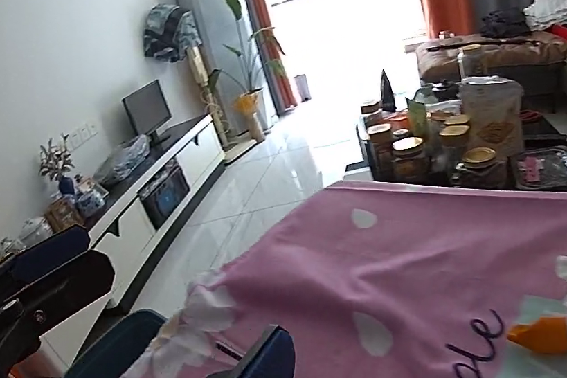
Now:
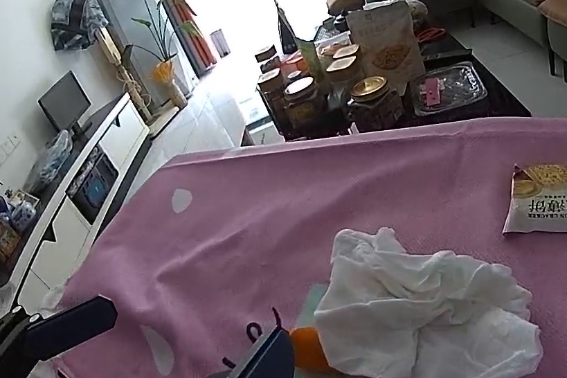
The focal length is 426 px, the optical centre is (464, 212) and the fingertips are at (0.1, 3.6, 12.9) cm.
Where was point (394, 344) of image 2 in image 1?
out of view
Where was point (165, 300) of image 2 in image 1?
[376, 294]
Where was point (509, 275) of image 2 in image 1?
out of view
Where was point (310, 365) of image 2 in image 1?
[540, 348]
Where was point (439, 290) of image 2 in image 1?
out of view
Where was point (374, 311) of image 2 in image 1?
out of view
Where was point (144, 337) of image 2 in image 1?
[353, 323]
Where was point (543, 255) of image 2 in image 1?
out of view
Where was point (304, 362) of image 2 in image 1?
[537, 345]
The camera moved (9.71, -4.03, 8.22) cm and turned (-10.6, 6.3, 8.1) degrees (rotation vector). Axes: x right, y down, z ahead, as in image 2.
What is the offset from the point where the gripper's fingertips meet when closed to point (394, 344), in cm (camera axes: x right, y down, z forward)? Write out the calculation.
In image 1: out of view, so can't triangulate
Depth ≈ 16.6 cm
Right of the camera ≈ -2.8 cm
Down from the camera ≈ 5.4 cm
Offset = (right, down, depth) - fingertips = (-2.8, 5.4, 16.6) - (0.1, 3.6, 12.9) = (-2.9, 1.8, 3.7) cm
If I closed now, would that point be between the fingertips? no
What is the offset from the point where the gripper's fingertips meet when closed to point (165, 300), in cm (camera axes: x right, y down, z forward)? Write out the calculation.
In image 1: (376, 294)
Lens distortion: too large to triangulate
Depth ≈ 21.4 cm
Right of the camera ≈ -18.7 cm
Down from the camera ≈ 5.5 cm
Offset = (right, down, depth) - fingertips = (-18.7, 5.5, 21.4) - (0.1, 3.6, 12.9) = (-18.8, 1.9, 8.5) cm
If I closed now, would that point be between the fingertips? no
